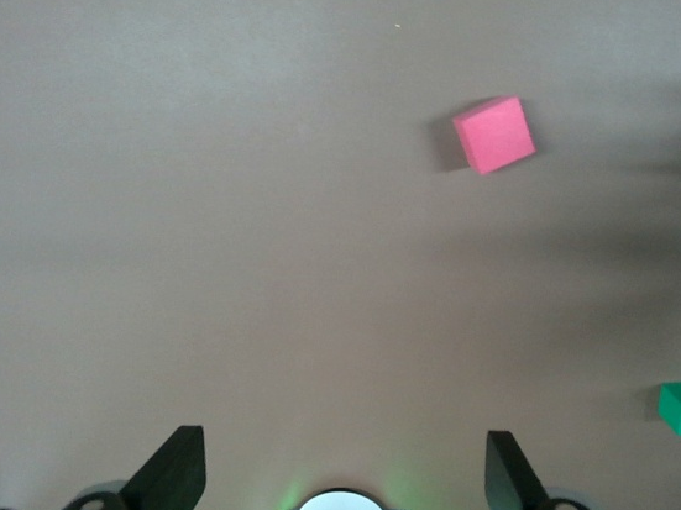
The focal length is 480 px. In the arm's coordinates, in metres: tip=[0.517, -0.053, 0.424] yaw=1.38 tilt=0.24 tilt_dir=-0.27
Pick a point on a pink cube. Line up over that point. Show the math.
Pink cube: at (493, 133)
Spot straight below the gripper: (373, 212)
Gap right in the image: about 0.123 m
Gap up in the image: about 0.091 m
Image right, in the arm's axes = (cos(yaw), sin(yaw)) = (cos(1.38), sin(1.38)) = (0.190, 0.982)
Image up, in the arm's axes = (-sin(yaw), cos(yaw)) = (-0.982, 0.190)
Move = gap right * image right + gap up * image up = 0.123 * (0.190, 0.982) + 0.091 * (-0.982, 0.190) = (-0.066, 0.138) m
New position = tip + move = (0.517, -0.053) + (-0.066, 0.138) = (0.451, 0.085) m
Length of the move = sqrt((-0.066)^2 + 0.138^2) = 0.153 m
Lined up before moving (within 0.02 m)? 0.153 >= 0.02, so no
